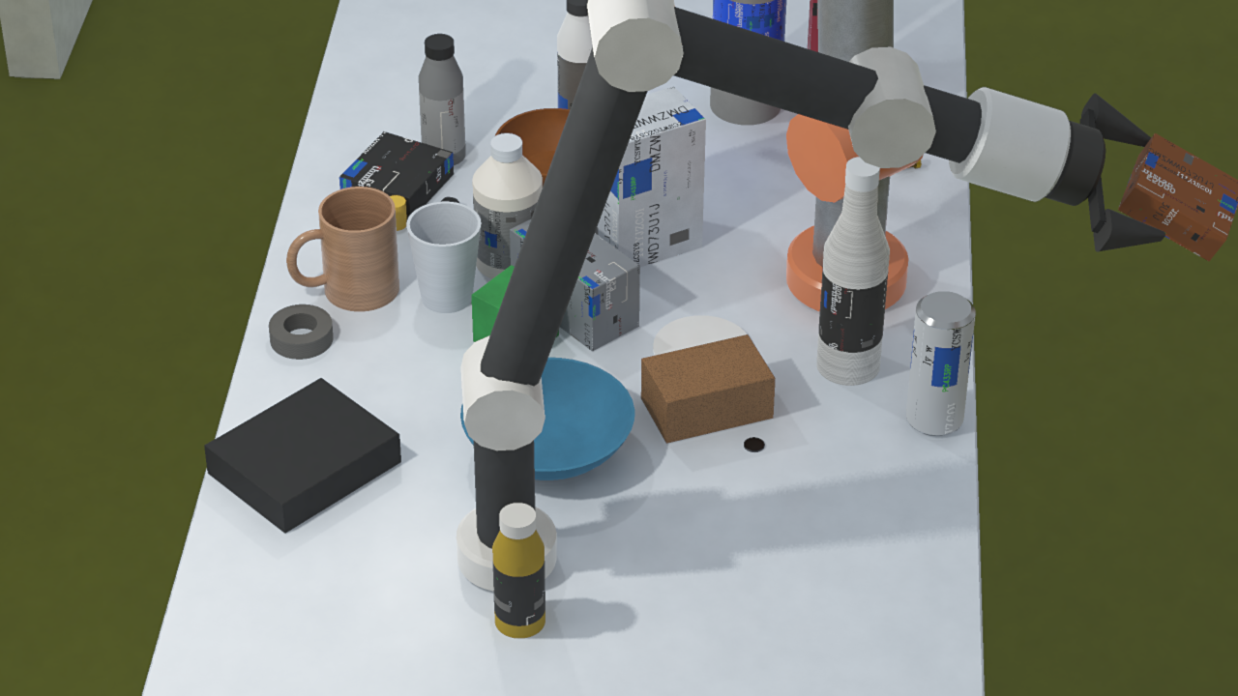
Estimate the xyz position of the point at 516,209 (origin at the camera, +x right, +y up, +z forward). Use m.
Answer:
(-0.098, 0.133, 2.706)

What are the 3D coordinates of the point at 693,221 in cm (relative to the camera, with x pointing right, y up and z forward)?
(7.4, 12.4, 277.7)

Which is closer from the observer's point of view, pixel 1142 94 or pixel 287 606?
pixel 287 606

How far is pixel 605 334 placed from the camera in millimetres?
2678

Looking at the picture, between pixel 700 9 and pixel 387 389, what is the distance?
0.723 metres

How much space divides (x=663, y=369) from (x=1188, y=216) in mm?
554

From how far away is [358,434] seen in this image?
253.1 centimetres

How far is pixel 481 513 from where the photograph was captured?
2.402m

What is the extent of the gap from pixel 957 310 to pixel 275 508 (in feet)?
2.065

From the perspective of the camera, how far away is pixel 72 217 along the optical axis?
4137 millimetres

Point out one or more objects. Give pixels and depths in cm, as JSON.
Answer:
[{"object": "bottle", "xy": [503, 200], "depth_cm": 269.8}, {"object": "box", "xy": [303, 454], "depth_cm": 251.0}]

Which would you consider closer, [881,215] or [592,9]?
[592,9]

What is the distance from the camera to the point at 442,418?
2.603 metres

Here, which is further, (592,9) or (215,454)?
(215,454)

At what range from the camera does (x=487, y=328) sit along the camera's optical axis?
2662 mm

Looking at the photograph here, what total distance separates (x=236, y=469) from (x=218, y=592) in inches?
4.88

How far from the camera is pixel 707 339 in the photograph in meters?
2.687

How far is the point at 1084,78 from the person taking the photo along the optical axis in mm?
4429
